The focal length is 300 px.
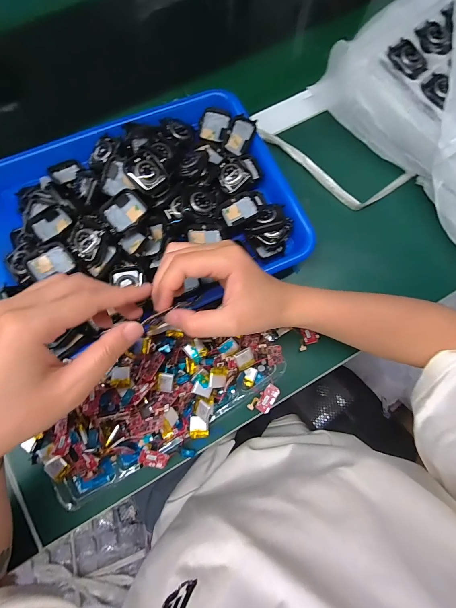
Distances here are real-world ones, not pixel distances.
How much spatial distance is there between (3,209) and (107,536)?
80.7 centimetres

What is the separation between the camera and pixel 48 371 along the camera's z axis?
0.166 meters

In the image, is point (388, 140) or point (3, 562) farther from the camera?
point (388, 140)

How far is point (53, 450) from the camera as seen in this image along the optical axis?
0.959 ft

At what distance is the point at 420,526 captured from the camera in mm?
198

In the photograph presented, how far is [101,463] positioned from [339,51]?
0.543 m

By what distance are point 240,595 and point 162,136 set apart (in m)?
0.419

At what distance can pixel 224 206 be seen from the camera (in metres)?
0.343

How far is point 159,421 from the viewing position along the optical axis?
276 mm

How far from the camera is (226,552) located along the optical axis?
235 millimetres

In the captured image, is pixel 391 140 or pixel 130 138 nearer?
pixel 130 138

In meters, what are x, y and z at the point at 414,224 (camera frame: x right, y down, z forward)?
(0.251, -0.107, 0.404)

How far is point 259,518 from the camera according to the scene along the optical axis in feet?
0.851

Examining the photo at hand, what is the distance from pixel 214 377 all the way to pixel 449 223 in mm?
326

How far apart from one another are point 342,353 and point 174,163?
28.0 cm

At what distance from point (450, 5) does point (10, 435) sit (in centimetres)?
59.9

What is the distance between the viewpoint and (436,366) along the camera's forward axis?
0.288m

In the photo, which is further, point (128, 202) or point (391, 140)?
point (391, 140)

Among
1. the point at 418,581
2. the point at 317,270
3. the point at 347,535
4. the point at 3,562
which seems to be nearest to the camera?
the point at 418,581

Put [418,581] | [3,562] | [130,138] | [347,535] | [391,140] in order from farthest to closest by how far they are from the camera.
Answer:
1. [391,140]
2. [130,138]
3. [3,562]
4. [347,535]
5. [418,581]

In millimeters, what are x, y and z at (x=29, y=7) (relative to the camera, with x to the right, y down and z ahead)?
(-323, -483, 491)

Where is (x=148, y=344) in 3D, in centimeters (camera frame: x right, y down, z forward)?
(-8.3, 4.2, 31.5)

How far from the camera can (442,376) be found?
0.921 ft
